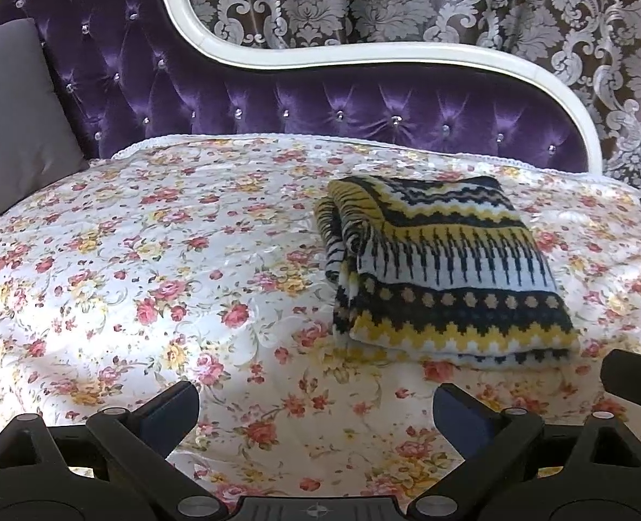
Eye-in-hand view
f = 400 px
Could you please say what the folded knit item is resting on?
It is resting on a bed with a floral cover.
Measure the straight-line distance from the floral bedspread at <132, 281> to point <154, 325>. Tell me briefly.
Best guess: 62 mm.
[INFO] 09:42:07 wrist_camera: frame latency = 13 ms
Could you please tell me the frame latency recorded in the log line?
The recorded frame latency is 13 ms.
If I drew a straight line from the folded patterned sweater at <446, 281> to point <374, 73>, how long would it be? Tell me briefly.
About 463 mm.
How far back from the lens is point <146, 68>? Tell me briefly.
Depth: 653 mm.
For point <553, 158> and the floral bedspread at <132, 281>, which is farther from the camera? Answer in a sentence.
That's point <553, 158>.
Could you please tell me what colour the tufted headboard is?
The tufted headboard is purple.
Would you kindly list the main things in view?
Bed, headboard, folded knit item, cushion, curtain, gripper
